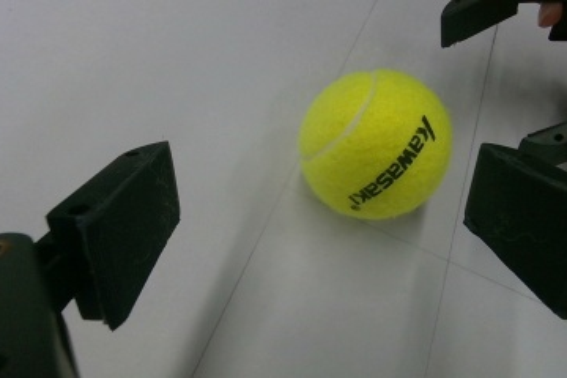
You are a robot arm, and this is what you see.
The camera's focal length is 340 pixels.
Query: If I'm looking through this camera, how far away is the ball?
Result: about 12.5 cm
Query: 10 cm wide hole, the ball pass or not
Result: yes
